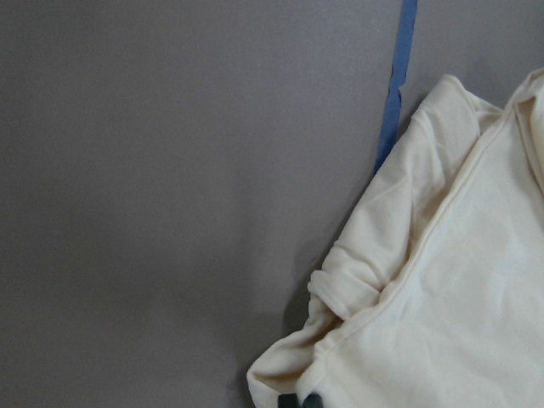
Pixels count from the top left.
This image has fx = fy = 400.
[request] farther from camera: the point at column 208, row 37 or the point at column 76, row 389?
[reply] the point at column 208, row 37
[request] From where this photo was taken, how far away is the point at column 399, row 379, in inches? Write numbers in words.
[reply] seven inches
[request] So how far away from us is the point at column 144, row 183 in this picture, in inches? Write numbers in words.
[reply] seven inches
